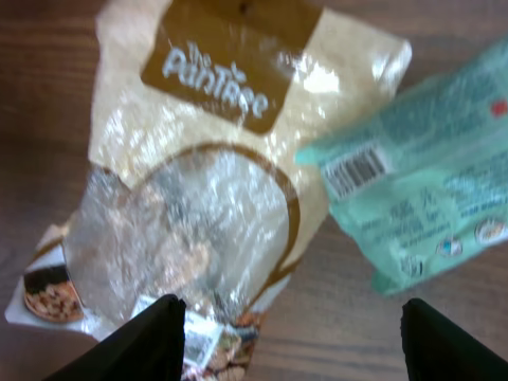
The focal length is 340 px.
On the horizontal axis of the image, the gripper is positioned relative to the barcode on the left.
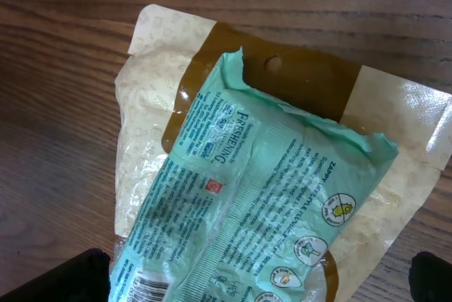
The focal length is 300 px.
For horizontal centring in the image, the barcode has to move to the right.
